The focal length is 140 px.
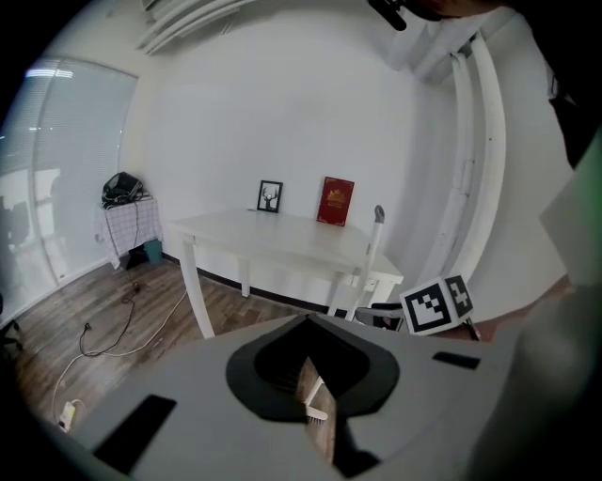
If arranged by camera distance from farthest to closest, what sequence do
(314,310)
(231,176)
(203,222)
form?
(314,310) > (231,176) > (203,222)

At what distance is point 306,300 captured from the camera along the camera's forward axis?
1.10m

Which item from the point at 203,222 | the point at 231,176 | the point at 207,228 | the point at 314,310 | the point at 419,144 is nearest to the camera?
the point at 207,228

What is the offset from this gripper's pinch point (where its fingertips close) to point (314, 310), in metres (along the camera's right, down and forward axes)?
(0.085, 0.519, 1.004)

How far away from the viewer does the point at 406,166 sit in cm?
69.8

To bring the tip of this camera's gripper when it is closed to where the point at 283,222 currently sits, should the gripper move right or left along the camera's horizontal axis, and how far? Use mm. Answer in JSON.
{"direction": "left", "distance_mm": 105}

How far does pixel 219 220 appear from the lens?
21.32 inches

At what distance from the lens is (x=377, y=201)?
79.8 centimetres

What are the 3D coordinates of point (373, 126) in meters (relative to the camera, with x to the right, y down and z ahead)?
(0.423, -0.698, 0.662)

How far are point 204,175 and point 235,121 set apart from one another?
18.69 inches

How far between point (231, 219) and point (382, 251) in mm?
912

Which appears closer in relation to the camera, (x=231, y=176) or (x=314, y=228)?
(x=314, y=228)

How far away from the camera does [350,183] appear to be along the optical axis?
75.9cm

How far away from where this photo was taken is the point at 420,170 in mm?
683

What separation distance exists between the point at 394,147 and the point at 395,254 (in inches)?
27.21

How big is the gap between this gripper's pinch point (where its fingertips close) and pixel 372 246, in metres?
0.25

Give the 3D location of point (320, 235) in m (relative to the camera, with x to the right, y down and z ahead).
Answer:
(0.068, -0.027, 0.572)

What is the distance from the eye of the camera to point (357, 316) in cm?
26.3

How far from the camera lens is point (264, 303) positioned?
110.7 centimetres

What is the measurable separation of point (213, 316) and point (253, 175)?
41.38 inches

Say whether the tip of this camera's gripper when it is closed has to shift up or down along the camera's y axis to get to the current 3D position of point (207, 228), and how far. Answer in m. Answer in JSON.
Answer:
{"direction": "up", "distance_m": 0.098}

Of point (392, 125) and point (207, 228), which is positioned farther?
point (392, 125)

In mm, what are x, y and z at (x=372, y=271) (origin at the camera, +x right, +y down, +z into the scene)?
(179, 77, 341)

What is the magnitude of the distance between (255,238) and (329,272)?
23.8 centimetres

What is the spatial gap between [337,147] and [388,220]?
21.48 inches

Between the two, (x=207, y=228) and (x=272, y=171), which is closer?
(x=207, y=228)

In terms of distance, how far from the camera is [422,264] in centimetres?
84.6
